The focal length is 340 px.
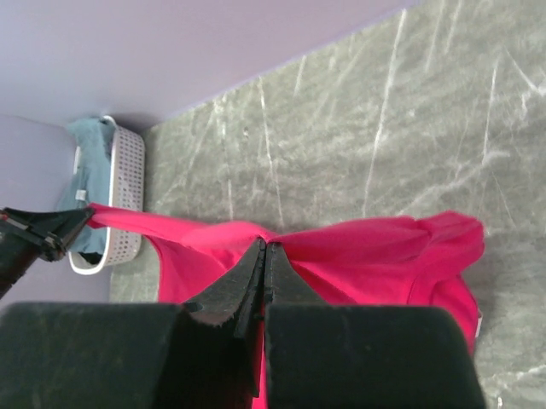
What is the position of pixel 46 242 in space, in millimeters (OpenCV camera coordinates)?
(-349, 59, 496)

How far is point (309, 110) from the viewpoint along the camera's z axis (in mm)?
481

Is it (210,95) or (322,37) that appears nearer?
(322,37)

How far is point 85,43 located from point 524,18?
1.775ft

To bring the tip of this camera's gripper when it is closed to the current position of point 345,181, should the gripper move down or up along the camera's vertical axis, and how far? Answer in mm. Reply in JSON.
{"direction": "up", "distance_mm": 46}

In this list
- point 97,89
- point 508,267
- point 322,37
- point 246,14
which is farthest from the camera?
point 97,89

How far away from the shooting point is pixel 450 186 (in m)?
0.35

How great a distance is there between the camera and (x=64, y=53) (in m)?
0.51

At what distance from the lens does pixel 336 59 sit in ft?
1.50

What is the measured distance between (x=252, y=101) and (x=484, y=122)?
354 mm

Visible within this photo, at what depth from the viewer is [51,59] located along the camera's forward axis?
20.56 inches

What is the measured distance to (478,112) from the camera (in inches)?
13.22

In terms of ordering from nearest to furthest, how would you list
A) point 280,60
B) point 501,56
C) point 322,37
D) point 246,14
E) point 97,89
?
point 501,56
point 246,14
point 322,37
point 280,60
point 97,89

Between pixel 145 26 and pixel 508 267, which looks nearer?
pixel 508 267

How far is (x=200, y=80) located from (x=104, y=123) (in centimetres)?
26.0

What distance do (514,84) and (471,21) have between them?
0.09 metres

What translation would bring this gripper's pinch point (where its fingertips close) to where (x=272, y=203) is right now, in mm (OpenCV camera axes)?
(-5, -18, 361)

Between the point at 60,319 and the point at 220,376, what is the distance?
0.03m

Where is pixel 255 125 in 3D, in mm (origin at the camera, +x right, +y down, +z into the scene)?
(-40, -127, 552)

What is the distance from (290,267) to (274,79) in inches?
18.98

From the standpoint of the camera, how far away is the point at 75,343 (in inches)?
1.25

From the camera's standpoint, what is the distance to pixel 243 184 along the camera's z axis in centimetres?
55.7

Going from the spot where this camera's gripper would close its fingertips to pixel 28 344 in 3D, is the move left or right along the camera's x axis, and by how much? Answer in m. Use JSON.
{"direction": "left", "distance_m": 0.019}

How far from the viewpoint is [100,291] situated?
878mm

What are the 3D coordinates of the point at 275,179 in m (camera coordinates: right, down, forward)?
(-0.007, -0.036, 0.511)

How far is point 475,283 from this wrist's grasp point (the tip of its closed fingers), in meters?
0.27

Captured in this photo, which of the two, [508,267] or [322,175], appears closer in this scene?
[508,267]
